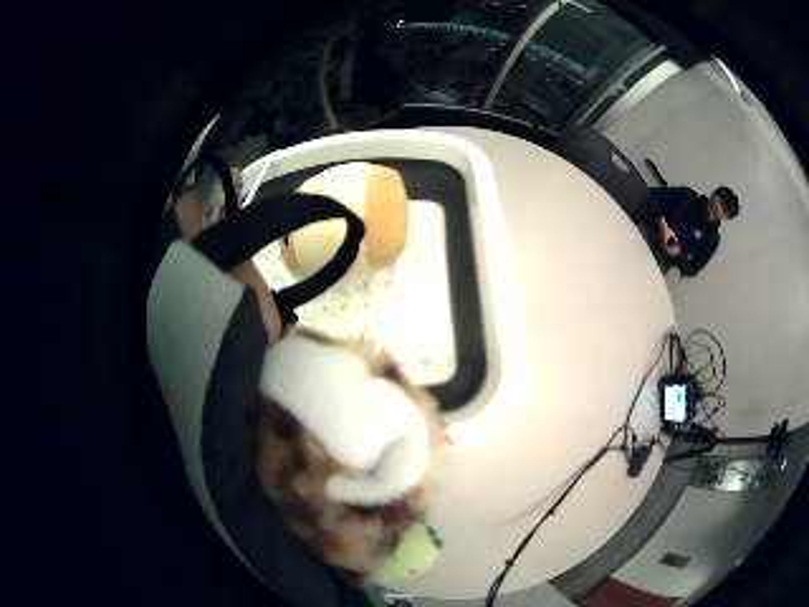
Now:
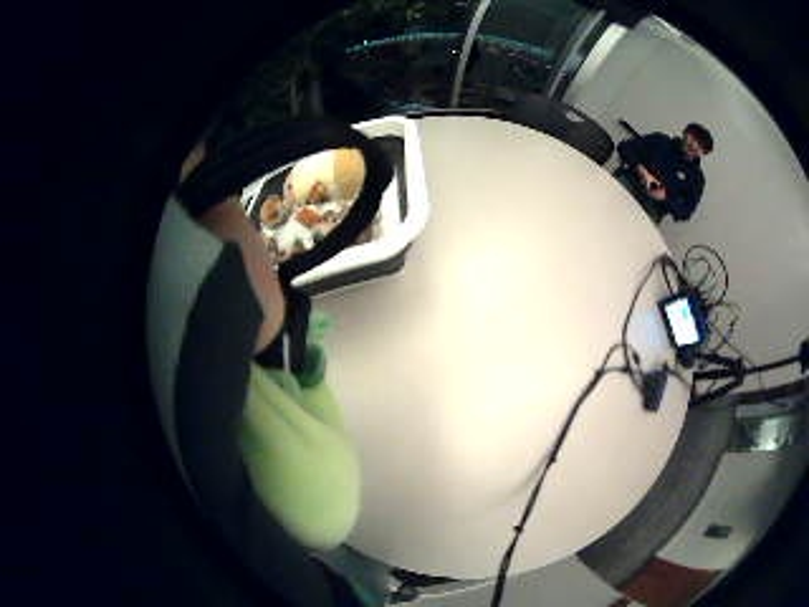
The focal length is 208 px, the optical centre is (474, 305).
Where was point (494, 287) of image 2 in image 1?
[536, 384]
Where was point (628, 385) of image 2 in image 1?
[621, 458]
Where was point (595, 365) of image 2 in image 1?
[601, 441]
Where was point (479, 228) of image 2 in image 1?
[528, 311]
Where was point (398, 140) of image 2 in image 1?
[454, 174]
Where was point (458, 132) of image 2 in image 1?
[503, 157]
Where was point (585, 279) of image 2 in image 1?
[610, 368]
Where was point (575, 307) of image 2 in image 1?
[597, 398]
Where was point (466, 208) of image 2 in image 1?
[516, 280]
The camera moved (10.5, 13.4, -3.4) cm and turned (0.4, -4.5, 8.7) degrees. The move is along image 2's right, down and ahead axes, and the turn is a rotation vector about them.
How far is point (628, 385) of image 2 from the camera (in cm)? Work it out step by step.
In image 1: (621, 458)
Lens distortion: too large to triangulate
Depth: about 29.9 cm
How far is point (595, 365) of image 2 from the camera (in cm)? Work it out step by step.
In image 1: (601, 441)
Lens distortion: too large to triangulate
Depth: about 30.0 cm
